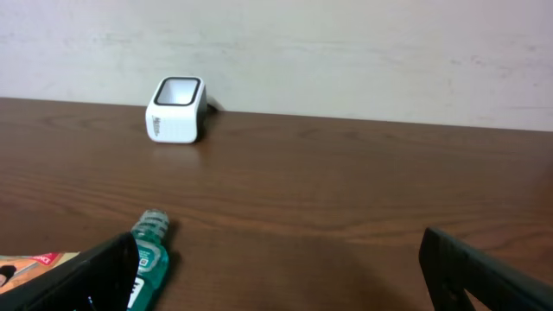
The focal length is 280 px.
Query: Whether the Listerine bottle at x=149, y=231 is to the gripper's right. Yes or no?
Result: No.
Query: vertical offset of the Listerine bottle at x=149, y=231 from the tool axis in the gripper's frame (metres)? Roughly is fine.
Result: Down: 0.12 metres.
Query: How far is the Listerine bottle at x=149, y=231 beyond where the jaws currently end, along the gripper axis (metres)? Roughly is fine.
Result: 0.15 metres.
